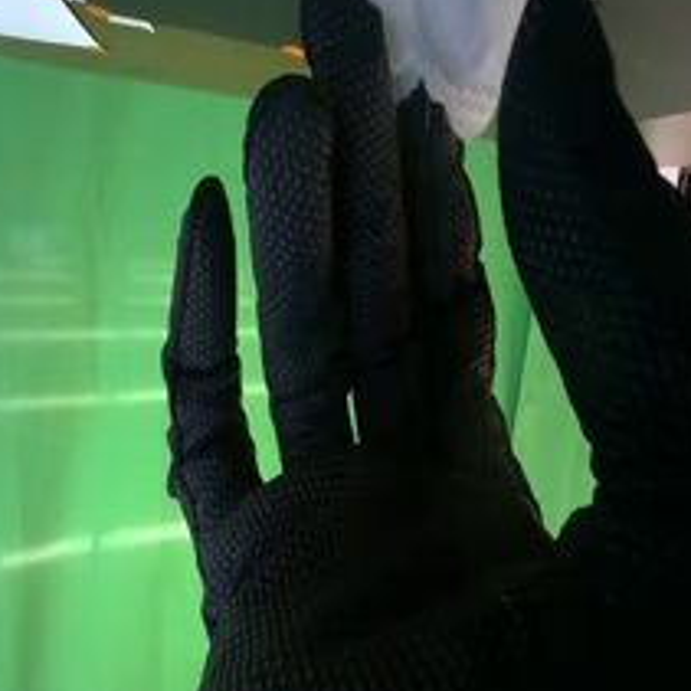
Prompt: Is point column 47, row 122 or is point column 551, row 430 the farther one from the camera? Answer in a sentence.
Response: Of point column 47, row 122 and point column 551, row 430, the one with the larger depth is point column 551, row 430.

Prompt: Depth to point column 129, row 571, please. Answer in millimeters. No need to be exact. Tell me briefly.
Response: Point column 129, row 571 sits 764 millimetres from the camera.

Prompt: What's the depth to point column 96, row 404? Answer in millimeters. No need to be exact. Answer in a sentence.
Response: In camera coordinates, point column 96, row 404 has a depth of 710 millimetres.

Prompt: Distance of point column 96, row 404 relative to point column 21, row 214? Answer in millimeters. No need to be exact. Answer in a sentence.
Response: Taking depth into account, point column 21, row 214 and point column 96, row 404 are 222 millimetres apart.

